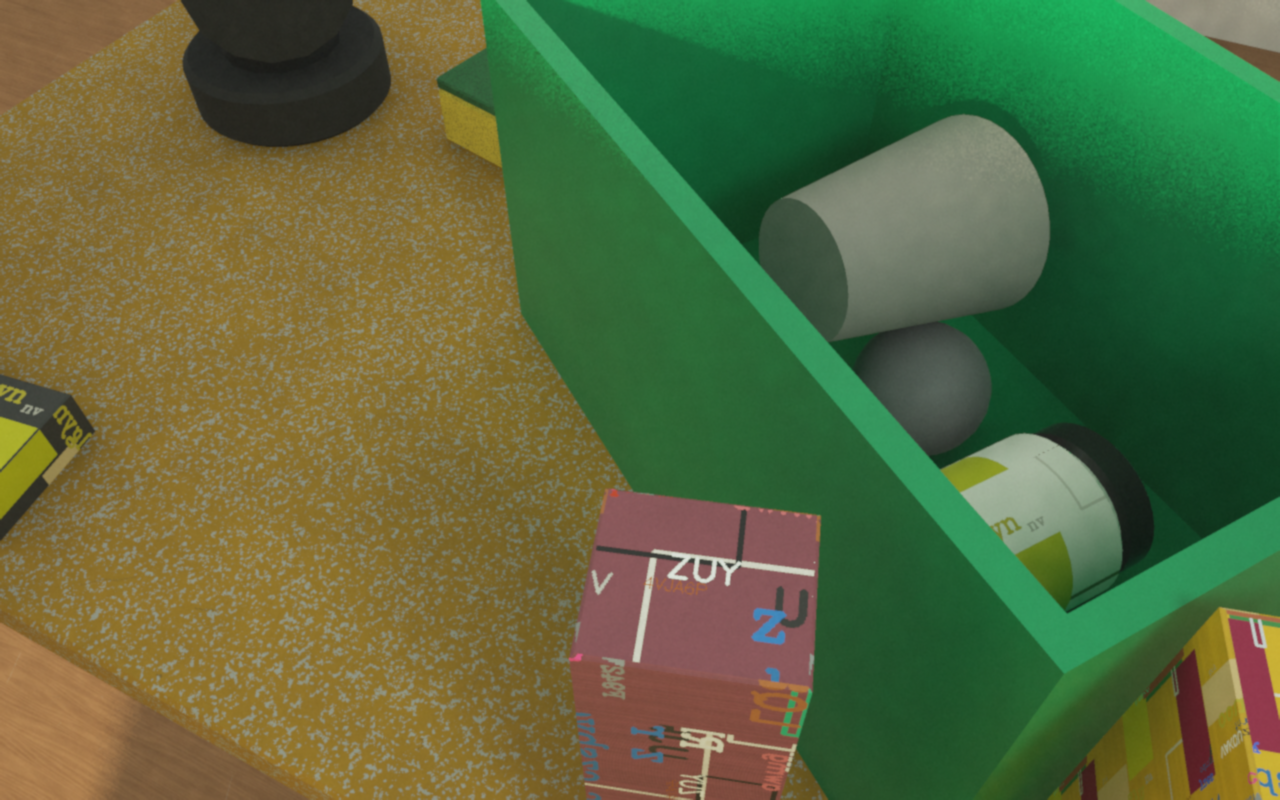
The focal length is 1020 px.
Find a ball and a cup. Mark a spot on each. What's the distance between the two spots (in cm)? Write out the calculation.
Ball: pixel (928, 382), depth ≈ 39.5 cm
Cup: pixel (912, 232), depth ≈ 36.6 cm
Gap across the image ≈ 5.5 cm
Depth gap = 39.5 - 36.6 = 2.9 cm
Total distance = sqrt(gap across the image^2 + depth gap^2) = sqrt(5.5^2 + 2.9^2) = 6.2 cm
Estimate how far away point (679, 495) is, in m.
0.372
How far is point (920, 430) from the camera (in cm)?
40.1
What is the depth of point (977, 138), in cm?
38.4
